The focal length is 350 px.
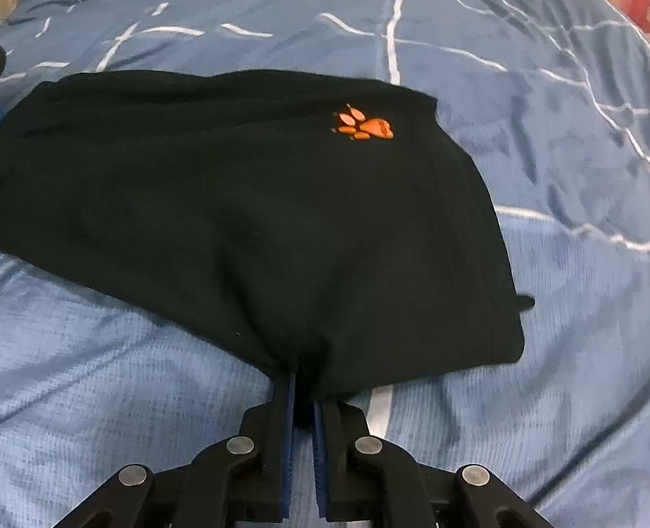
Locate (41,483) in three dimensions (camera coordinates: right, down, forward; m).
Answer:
(-0.105, 0.082, 0.080)

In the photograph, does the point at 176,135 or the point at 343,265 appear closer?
the point at 343,265

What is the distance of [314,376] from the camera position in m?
0.115

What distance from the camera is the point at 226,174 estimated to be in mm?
170

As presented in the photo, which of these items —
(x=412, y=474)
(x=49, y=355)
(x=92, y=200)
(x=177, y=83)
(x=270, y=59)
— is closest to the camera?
(x=412, y=474)

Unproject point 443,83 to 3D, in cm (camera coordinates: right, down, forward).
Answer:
(11.8, -17.8, 30.1)

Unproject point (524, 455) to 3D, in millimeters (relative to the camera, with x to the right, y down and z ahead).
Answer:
(79, 73, 107)

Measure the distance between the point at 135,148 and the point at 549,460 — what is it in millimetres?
257

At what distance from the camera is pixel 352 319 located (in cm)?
12.7

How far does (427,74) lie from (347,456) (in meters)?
0.346

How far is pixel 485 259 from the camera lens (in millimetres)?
158

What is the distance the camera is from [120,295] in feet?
0.445

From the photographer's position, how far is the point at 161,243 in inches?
5.71

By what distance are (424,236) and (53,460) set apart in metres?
0.184

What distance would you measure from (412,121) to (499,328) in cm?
16.0

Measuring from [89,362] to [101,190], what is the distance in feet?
0.299

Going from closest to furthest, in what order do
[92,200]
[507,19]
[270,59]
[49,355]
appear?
1. [49,355]
2. [92,200]
3. [270,59]
4. [507,19]

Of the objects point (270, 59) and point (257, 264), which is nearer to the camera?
point (257, 264)

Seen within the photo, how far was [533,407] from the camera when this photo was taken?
4.75 inches

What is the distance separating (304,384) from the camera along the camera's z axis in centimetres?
11.4

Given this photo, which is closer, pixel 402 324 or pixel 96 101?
pixel 402 324

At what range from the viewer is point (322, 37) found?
0.316 metres

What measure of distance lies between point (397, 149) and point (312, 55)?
0.559ft
